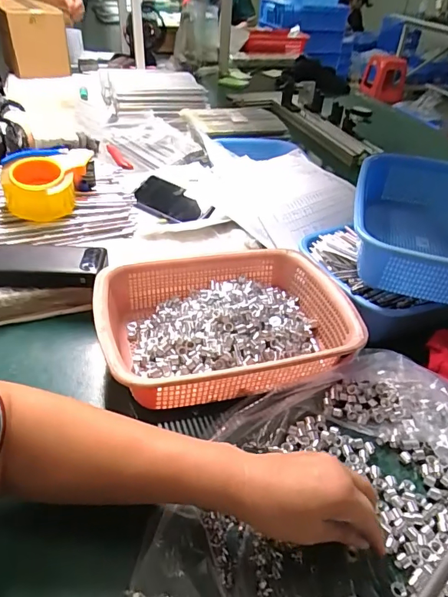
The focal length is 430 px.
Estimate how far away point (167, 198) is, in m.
0.798
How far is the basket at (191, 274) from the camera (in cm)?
53.1
